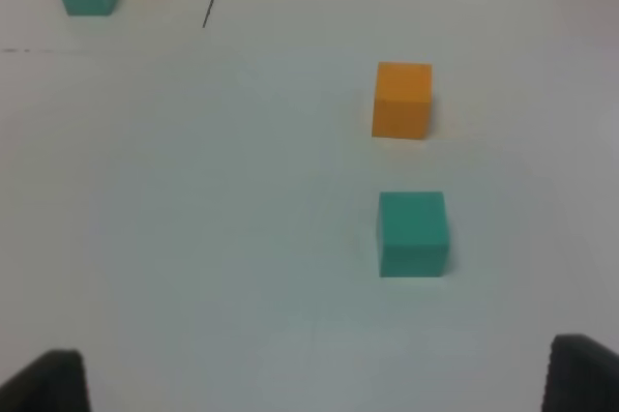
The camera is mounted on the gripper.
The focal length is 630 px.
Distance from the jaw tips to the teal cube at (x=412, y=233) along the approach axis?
about 9.8 in

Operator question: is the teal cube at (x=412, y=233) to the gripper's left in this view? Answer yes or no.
no

